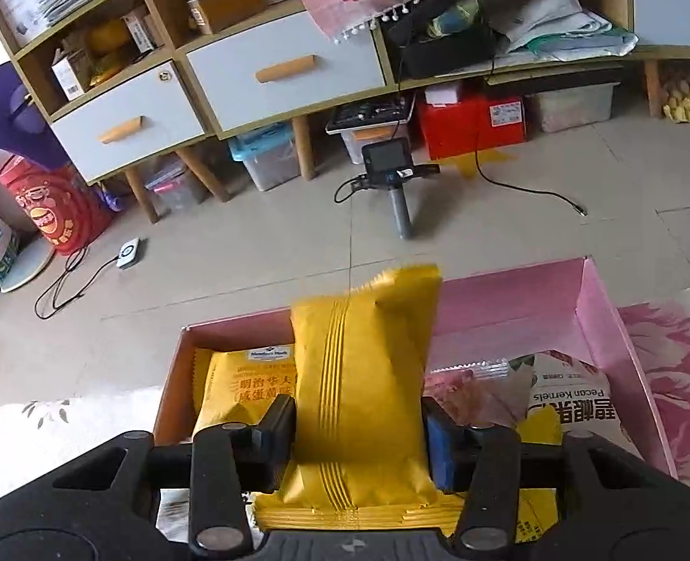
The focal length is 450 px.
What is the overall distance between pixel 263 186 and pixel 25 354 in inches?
30.72

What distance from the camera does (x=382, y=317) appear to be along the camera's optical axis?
0.14 metres

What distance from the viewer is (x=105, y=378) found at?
0.82 metres

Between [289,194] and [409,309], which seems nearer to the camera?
[409,309]

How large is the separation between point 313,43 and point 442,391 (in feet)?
2.58

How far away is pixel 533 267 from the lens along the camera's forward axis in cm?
23.3

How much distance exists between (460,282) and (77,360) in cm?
95.1

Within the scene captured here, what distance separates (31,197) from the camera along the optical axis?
41.68 inches

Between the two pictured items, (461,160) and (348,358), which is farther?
(461,160)

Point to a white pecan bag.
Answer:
(573, 403)

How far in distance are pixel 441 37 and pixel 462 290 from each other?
2.311ft

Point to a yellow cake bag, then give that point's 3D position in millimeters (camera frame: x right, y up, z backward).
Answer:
(244,385), at (-54, -55, -232)

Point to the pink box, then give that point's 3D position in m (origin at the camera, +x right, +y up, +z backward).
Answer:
(584, 312), at (0.139, -0.017, -0.237)

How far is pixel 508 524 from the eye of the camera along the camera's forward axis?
58 mm

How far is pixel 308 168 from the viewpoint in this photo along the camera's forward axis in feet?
3.39

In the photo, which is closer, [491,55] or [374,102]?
[491,55]

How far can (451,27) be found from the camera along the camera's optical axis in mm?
728

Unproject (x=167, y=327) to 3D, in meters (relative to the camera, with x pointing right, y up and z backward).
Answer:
(-0.359, -0.094, -0.864)

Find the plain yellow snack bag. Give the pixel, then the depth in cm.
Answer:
(360, 385), 12.1 cm

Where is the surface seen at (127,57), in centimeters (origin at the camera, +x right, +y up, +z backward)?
(-52.1, 53.8, -89.8)

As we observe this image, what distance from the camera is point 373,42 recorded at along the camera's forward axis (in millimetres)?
784
